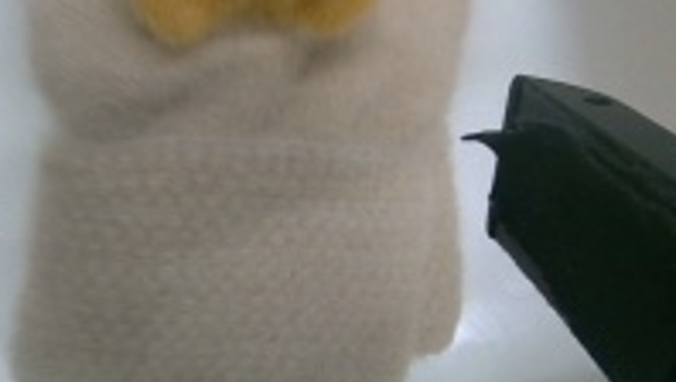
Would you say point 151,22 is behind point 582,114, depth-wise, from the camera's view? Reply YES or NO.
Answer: YES.
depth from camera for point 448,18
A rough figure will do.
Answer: 0.17 metres.
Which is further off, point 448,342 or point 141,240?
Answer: Point 448,342.
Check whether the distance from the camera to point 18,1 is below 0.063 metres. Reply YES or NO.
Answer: NO.
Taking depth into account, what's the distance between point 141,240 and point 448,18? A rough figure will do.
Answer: 0.08 metres.
